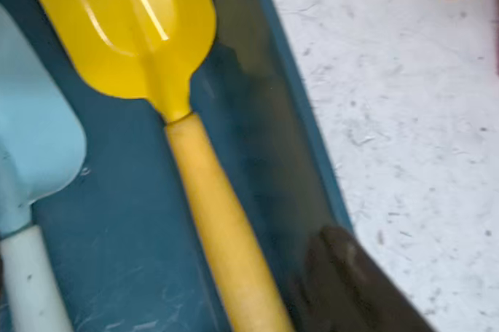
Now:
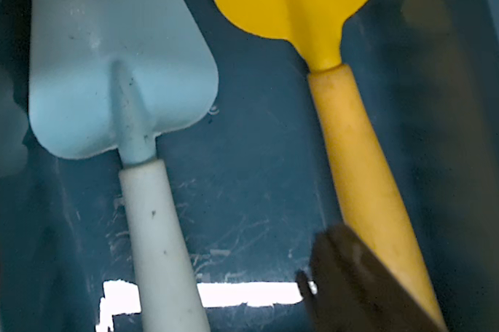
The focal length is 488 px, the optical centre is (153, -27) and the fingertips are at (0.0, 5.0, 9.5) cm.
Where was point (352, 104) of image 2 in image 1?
[201, 147]
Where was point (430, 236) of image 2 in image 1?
[277, 256]
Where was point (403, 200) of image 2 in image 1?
[251, 226]
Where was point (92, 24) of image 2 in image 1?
out of view
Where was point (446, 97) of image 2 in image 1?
[274, 131]
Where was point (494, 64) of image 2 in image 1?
[294, 102]
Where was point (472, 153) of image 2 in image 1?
[293, 174]
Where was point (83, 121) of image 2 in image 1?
out of view
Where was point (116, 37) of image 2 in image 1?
out of view
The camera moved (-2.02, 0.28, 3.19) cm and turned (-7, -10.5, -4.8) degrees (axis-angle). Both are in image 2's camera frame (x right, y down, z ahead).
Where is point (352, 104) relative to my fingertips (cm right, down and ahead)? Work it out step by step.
Same point in image 1: (201, 147)
Lens distortion: small
Corrected for the turn = (201, 147) rotated by (7, 10.5, 4.8) degrees = (278, 94)
Shift in x = 278 - 352 = -74 px
Pixels from centre = 278 - 153 = 125 px
Depth = (focal length * move right - pixels from centre * move ahead) / shift = (488 * (-2.02) - 125 * 3.19) / (-74) = (-985.76 - 398.75) / (-74) = -1384.51 / (-74) = 18.7 cm
Right of the camera ~ 7.6 cm
Down from the camera ~ 4.7 cm
From the fingertips = (right, down, depth) - fingertips = (7.6, 4.7, 18.7) - (0.0, 5.0, 9.5) = (7.6, -0.3, 9.2) cm
Would the fingertips close on that exact spot? no
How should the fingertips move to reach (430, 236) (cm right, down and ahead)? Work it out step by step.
Same point in image 1: (277, 256)
Lens distortion: small
Corrected for the turn = (277, 256) rotated by (7, 10.5, 4.8) degrees = (344, 208)
Shift in x = 344 - 430 = -86 px
Pixels from centre = 344 - 153 = 191 px
Depth = (focal length * move right - pixels from centre * move ahead) / shift = (488 * (-2.02) - 191 * 3.19) / (-86) = (-985.76 - 609.29) / (-86) = -1595.05 / (-86) = 18.5 cm
Right of the camera ~ 10.5 cm
Down from the camera ~ 9.3 cm
From the fingertips = (right, down, depth) - fingertips = (10.5, 9.3, 18.5) - (0.0, 5.0, 9.5) = (10.5, 4.3, 9.0) cm
Would the fingertips close on that exact spot? no
